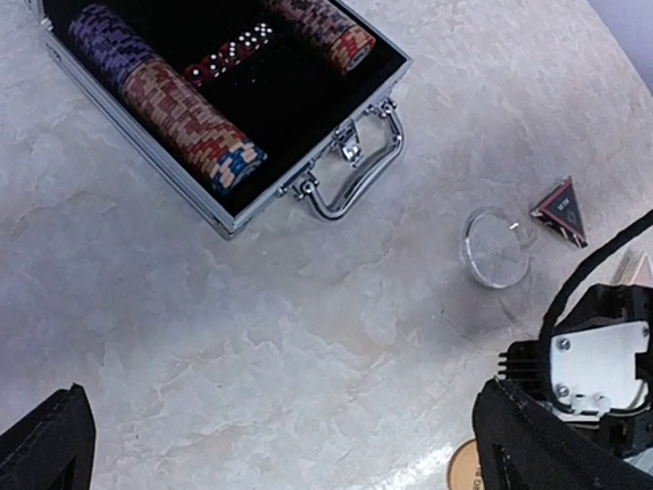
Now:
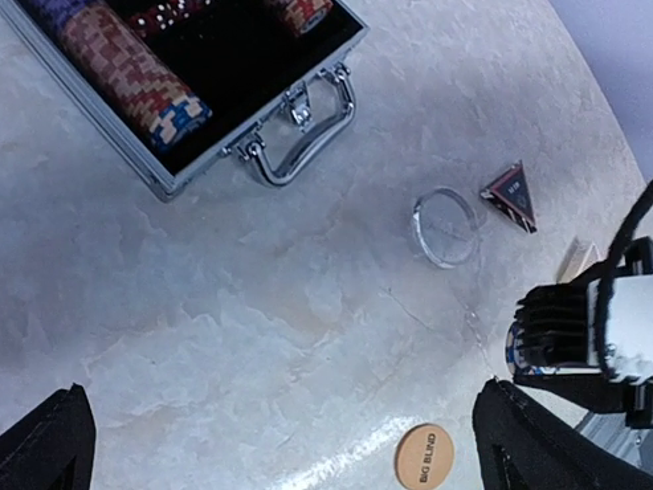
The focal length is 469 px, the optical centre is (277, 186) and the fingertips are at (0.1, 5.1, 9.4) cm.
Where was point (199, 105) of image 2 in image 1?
[254, 150]
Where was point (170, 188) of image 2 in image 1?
[231, 228]
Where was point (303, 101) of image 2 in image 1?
[353, 137]
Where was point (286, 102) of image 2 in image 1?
[336, 140]
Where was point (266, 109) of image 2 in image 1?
[318, 148]
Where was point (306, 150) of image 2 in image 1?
[358, 183]
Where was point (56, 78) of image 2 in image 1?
[120, 129]
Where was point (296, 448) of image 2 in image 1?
[353, 463]
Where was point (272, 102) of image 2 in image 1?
[322, 142]
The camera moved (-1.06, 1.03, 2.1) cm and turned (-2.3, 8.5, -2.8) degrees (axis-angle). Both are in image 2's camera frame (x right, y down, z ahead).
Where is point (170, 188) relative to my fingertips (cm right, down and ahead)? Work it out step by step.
In image 1: (231, 228)
Lens distortion: small
Without the rotation = (231, 228) rotated by (2.3, -8.5, 2.8) degrees = (158, 206)
Shift in y = 206 − 188 = 18 px
Pixels from centre = 206 − 186 = 20 px
Depth = (focal length × move down − pixels from centre × move ahead) ÷ shift = (469 × 1.03 − 20 × 2.1) ÷ 18 = (483.07 − 42) ÷ 18 = 441.07 ÷ 18 = 24.5 cm
Right of the camera = (x − centre x) × depth ÷ focal length = (170 − 277) × 24.5 ÷ 469 = -5.6 cm
Down from the camera = (y − centre y) × depth ÷ focal length = (188 − 186) × 24.5 ÷ 469 = 0.1 cm
Offset = (right, down, depth) − fingertips = (-5.6, 0.1, 24.5) − (0.1, 5.1, 9.4) = (-5.7, -5.0, 15.1) cm
Between the fingers? no
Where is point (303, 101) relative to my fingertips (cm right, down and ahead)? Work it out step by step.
In image 1: (353, 137)
Lens distortion: small
Without the rotation = (353, 137) rotated by (2.3, -8.5, 2.8) degrees = (286, 121)
Shift in y = 121 − 101 = 20 px
Pixels from centre = 121 − 186 = -65 px
Depth = (focal length × move down − pixels from centre × move ahead) ÷ shift = (469 × 1.03 − (-65) × 2.1) ÷ 20 = (483.07 − (-136.5)) ÷ 20 = 619.57 ÷ 20 = 31.0 cm
Right of the camera = (x − centre x) × depth ÷ focal length = (303 − 277) × 31.0 ÷ 469 = 1.7 cm
Down from the camera = (y − centre y) × depth ÷ focal length = (101 − 186) × 31.0 ÷ 469 = -5.6 cm
Offset = (right, down, depth) − fingertips = (1.7, -5.6, 31.0) − (0.1, 5.1, 9.4) = (1.6, -10.7, 21.6) cm
Between the fingers? no
